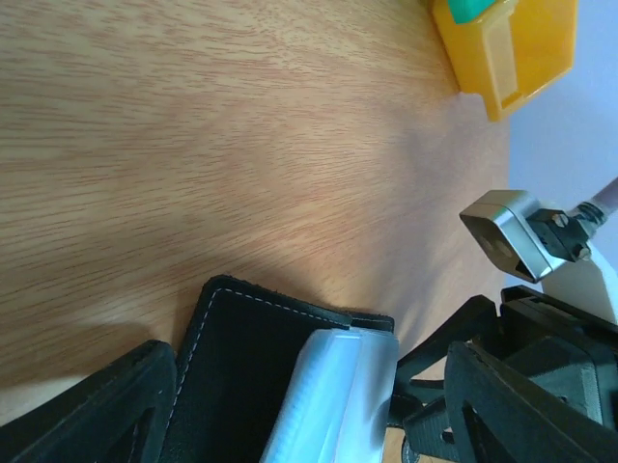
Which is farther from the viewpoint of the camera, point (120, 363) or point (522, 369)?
point (522, 369)

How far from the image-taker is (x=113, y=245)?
8.6 centimetres

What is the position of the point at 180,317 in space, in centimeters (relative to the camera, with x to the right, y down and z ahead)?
(-3.4, 2.4, 10.2)

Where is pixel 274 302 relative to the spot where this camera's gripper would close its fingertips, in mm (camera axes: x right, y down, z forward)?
(-11, -9, 34)

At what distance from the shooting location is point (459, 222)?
0.338 meters

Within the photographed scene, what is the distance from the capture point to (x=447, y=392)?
101 millimetres

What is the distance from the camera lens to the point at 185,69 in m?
0.100

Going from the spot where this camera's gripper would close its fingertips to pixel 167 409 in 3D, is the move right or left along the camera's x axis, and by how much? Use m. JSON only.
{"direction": "left", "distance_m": 0.036}

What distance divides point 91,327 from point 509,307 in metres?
0.199

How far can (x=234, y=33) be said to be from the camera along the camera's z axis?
112mm

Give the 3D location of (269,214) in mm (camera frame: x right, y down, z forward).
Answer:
(-12, -5, 130)

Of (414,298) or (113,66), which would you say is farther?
(414,298)

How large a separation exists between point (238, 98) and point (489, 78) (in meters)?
0.219

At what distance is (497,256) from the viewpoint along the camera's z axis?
0.631ft

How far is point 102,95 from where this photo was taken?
8.3cm

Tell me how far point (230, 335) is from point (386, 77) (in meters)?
0.156

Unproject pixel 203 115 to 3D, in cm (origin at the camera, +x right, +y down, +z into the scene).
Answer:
(-2.9, -3.2, 10.5)

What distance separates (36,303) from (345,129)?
0.430 feet

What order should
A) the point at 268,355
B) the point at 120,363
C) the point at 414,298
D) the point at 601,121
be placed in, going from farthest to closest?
the point at 601,121 → the point at 414,298 → the point at 268,355 → the point at 120,363

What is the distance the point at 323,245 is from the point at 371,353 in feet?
0.191

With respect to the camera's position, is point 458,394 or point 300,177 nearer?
point 458,394

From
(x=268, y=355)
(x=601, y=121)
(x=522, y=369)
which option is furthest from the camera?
(x=601, y=121)

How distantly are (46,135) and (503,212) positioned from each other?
6.85 inches

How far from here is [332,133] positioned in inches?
6.28

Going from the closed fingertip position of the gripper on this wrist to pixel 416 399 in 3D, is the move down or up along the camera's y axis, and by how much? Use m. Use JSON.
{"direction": "down", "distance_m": 0.059}

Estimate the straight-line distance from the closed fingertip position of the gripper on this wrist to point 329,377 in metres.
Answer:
0.037

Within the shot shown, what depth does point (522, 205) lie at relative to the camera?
0.565 ft
